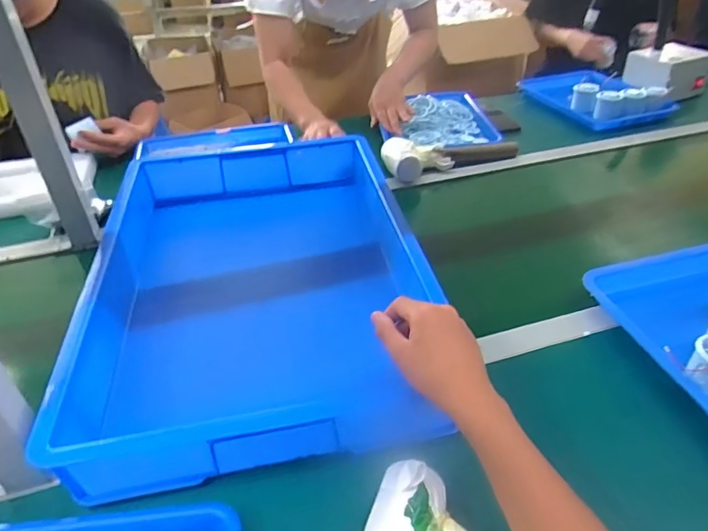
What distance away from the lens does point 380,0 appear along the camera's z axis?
118.9 cm

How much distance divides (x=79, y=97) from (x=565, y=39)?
150.9 cm

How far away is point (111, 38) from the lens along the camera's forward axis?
1147 mm

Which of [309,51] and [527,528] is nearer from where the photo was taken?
[527,528]

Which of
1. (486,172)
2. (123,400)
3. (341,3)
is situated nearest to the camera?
(123,400)

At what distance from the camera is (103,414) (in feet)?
1.87

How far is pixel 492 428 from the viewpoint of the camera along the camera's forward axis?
406mm

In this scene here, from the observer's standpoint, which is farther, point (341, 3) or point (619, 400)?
point (341, 3)

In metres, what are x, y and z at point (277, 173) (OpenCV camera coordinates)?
(-0.142, -0.172, 0.953)

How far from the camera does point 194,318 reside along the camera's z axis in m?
0.76

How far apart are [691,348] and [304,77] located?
1.15 metres

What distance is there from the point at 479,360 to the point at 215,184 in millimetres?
649

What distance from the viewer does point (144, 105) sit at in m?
1.31

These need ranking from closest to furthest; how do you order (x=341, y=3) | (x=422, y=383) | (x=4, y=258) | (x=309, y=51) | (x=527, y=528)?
(x=527, y=528) < (x=422, y=383) < (x=4, y=258) < (x=341, y=3) < (x=309, y=51)

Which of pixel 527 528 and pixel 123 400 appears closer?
pixel 527 528

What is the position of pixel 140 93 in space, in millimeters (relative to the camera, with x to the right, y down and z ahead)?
(-521, -419, 1255)

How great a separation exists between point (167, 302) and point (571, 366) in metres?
0.58

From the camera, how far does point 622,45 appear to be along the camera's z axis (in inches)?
66.64

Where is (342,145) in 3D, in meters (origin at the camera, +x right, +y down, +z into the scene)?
(-0.021, -0.224, 0.948)

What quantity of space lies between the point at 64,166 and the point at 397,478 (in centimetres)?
68.1

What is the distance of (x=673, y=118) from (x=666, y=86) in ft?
0.33

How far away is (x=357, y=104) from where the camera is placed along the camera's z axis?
5.176ft

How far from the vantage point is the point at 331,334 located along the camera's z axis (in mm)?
780
